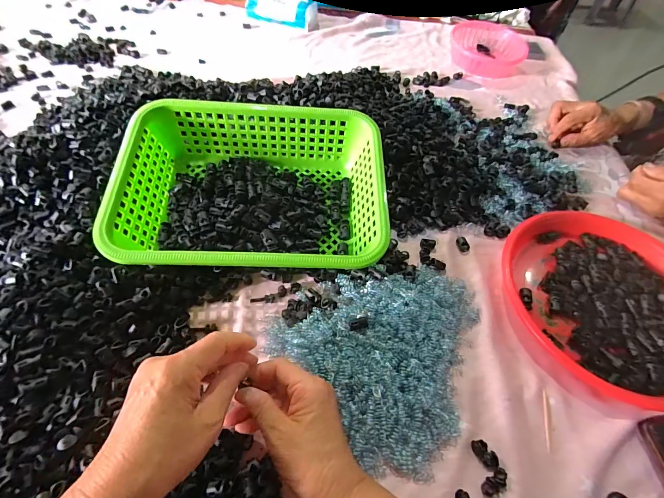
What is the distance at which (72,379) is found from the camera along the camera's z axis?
305 mm

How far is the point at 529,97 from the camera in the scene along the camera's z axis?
709mm

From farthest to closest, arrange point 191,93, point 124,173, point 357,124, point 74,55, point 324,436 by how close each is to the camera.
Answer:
point 74,55
point 191,93
point 357,124
point 124,173
point 324,436

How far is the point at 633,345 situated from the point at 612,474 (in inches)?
5.75

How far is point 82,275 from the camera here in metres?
0.372

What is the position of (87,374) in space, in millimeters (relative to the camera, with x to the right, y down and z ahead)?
(-229, 118, 309)

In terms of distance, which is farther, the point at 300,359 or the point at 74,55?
the point at 74,55

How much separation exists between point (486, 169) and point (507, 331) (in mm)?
252

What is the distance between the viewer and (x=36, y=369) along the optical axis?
30.2 cm

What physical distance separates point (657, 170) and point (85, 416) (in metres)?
0.778

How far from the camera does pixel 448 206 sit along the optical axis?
0.478m

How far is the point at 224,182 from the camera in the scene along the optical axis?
434 mm

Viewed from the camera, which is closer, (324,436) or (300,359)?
(324,436)

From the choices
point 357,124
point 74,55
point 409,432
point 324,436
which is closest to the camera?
point 324,436

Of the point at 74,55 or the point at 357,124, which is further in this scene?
the point at 74,55

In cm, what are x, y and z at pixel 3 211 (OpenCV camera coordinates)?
(-40.8, -4.6, 41.1)

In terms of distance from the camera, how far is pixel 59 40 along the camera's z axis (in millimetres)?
752

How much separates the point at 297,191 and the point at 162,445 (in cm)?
32.0

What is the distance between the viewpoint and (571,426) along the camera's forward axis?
333mm

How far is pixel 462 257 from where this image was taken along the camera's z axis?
1.468ft

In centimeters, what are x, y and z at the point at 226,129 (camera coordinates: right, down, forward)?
(-14.0, -15.8, 43.8)

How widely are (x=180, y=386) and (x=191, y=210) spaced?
24.8cm

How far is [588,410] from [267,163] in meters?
0.479
